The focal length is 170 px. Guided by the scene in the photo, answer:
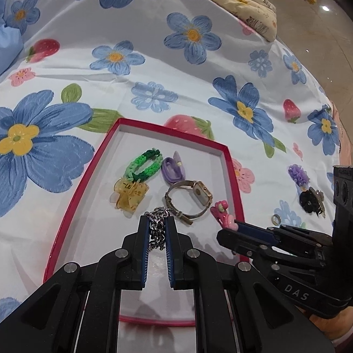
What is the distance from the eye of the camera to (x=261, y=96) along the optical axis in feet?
1.726

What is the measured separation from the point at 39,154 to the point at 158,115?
0.830ft

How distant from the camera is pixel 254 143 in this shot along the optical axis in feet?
1.324

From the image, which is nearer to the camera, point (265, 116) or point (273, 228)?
point (273, 228)

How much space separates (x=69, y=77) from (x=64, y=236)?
14.42 inches

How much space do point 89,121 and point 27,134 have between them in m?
0.118

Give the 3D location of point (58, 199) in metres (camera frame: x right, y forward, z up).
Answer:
(-0.141, 0.163, -0.028)

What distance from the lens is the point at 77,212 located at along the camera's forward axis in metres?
0.166

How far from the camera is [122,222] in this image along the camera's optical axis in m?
0.185

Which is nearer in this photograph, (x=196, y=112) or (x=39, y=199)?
(x=39, y=199)

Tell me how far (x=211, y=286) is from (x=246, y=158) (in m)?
0.339

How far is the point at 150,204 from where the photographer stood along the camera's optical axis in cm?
21.5

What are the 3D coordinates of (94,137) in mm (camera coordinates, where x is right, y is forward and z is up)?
(-131, 243, 64)

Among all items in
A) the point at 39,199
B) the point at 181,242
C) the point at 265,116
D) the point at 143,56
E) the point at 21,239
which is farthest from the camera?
the point at 265,116

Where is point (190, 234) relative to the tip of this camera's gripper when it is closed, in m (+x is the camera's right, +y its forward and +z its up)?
(0.035, 0.075, -0.037)

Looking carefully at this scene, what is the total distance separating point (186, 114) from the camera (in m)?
0.365

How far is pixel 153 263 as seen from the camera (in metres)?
0.167

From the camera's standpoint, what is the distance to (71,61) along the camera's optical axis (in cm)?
29.9

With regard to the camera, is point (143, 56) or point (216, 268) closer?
point (216, 268)

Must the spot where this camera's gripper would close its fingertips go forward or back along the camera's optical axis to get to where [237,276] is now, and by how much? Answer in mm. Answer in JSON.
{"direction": "back", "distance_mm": 65}

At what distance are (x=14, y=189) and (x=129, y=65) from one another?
384 mm

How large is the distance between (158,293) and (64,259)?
0.348 ft

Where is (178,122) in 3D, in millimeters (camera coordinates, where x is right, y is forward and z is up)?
(6, 348, 116)

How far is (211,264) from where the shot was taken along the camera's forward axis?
0.235ft

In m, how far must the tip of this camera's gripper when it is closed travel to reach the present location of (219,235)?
0.067

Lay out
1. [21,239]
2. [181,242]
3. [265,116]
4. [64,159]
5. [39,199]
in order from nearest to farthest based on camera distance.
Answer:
1. [181,242]
2. [21,239]
3. [39,199]
4. [64,159]
5. [265,116]

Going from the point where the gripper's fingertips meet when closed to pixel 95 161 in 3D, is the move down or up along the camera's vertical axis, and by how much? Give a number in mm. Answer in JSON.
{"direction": "up", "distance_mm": 58}
